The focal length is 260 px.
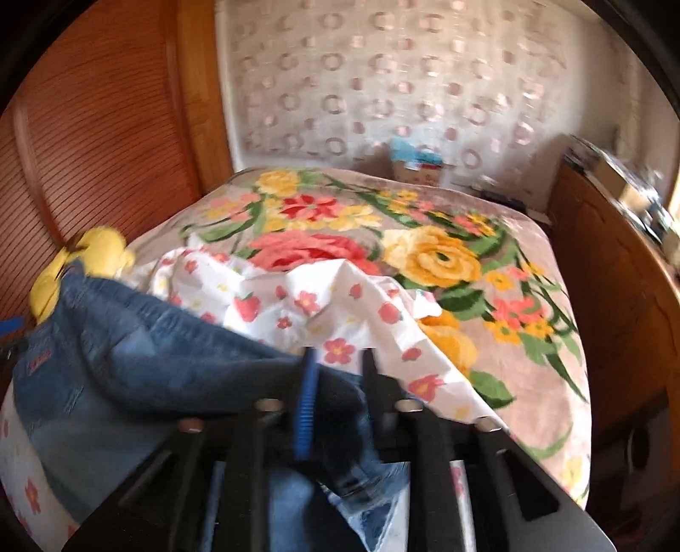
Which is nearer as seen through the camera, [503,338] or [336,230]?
[503,338]

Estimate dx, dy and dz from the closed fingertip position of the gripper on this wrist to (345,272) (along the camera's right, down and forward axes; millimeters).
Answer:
(15, -70, 458)

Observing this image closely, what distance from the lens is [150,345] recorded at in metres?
0.204

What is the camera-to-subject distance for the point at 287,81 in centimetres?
141.4

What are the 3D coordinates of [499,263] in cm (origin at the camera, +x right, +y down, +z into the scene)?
(51.7, -7.9, 74.1)

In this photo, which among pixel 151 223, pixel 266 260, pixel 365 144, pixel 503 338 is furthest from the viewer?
pixel 365 144

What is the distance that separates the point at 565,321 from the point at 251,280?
33.76 inches

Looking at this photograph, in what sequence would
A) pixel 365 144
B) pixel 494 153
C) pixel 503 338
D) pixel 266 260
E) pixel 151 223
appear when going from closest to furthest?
pixel 503 338
pixel 266 260
pixel 151 223
pixel 494 153
pixel 365 144

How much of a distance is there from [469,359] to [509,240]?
58.5 centimetres

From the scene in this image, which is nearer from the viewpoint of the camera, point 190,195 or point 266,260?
point 266,260

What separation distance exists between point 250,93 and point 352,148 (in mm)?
913

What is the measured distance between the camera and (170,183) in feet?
3.090

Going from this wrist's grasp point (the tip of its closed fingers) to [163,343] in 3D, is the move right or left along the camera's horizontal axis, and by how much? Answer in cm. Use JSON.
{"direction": "left", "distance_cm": 16.8}

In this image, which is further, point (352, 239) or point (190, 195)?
point (190, 195)

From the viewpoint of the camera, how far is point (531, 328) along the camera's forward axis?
55.1cm

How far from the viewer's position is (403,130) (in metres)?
1.481

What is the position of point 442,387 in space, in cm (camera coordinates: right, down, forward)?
(14.0, 13.4, 32.2)

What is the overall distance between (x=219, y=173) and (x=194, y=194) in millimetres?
931

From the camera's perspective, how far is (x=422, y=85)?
1.229m

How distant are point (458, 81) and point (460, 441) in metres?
1.800

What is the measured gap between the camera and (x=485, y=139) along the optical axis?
4.232 ft

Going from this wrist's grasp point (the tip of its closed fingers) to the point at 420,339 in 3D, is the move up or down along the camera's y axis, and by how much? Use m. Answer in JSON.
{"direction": "down", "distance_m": 0.051}

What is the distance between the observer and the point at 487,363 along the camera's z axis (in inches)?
19.47

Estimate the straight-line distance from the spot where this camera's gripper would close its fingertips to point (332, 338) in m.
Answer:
0.373

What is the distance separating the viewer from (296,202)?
969 mm

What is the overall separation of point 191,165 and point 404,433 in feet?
4.428

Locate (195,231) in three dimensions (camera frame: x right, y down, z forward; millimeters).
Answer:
(-467, -186, 768)
